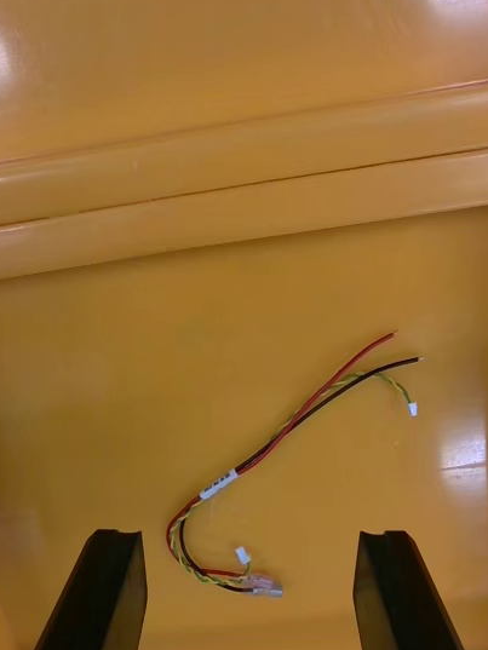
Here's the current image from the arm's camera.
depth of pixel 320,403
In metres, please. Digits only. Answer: 0.229
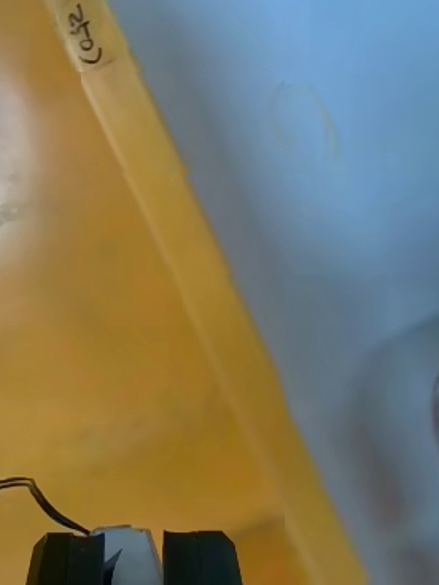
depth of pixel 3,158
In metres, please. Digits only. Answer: 0.237
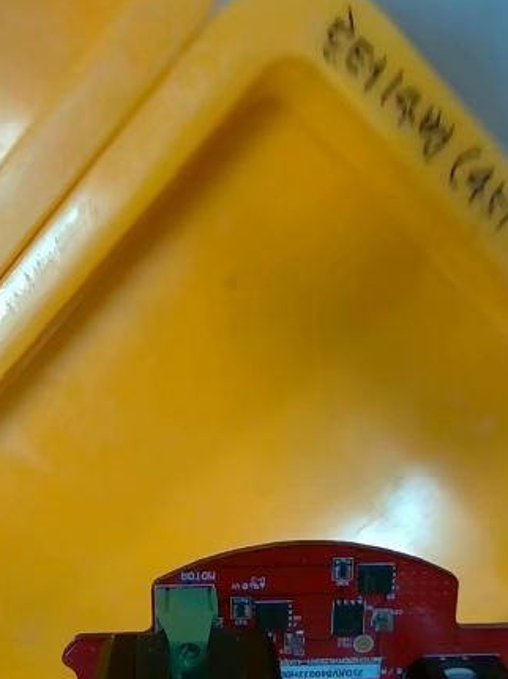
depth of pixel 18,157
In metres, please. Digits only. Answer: 0.135
